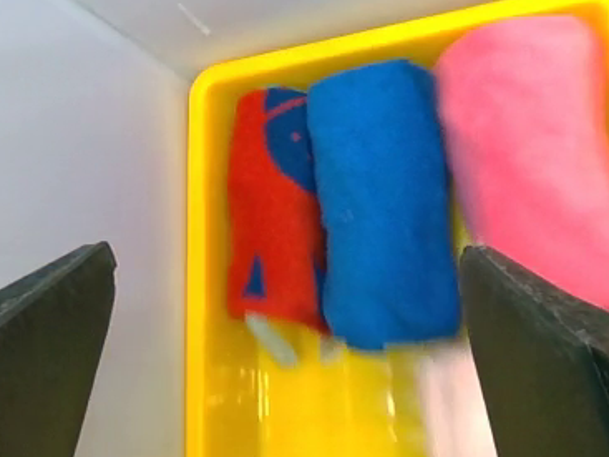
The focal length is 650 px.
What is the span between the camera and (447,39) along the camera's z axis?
0.35 m

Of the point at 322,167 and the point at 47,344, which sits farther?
the point at 322,167

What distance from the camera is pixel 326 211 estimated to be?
0.35 meters

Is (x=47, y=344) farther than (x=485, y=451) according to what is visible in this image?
No

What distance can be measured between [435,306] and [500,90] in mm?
112

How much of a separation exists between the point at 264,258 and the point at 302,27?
0.13 meters

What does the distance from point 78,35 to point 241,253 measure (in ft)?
0.48

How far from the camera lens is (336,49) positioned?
14.43 inches

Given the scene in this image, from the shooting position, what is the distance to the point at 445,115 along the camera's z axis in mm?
343

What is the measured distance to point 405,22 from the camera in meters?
0.36

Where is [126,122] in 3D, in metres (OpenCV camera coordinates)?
(-0.098, -0.059, 0.357)

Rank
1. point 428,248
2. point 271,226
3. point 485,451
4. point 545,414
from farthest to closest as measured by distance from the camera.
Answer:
point 271,226, point 428,248, point 485,451, point 545,414

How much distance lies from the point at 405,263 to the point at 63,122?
0.593 feet

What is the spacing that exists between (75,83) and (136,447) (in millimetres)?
186

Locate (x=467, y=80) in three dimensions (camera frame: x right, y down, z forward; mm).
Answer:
(85, -77, 333)

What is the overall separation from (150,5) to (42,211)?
123 millimetres

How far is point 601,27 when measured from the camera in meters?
0.31

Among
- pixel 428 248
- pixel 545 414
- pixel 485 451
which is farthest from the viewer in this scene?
pixel 428 248

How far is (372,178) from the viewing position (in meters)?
0.34

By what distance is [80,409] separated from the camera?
0.433ft

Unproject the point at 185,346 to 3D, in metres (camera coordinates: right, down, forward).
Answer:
(-0.069, 0.068, 0.383)

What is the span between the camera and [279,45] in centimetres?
38.6

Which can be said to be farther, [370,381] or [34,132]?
[370,381]
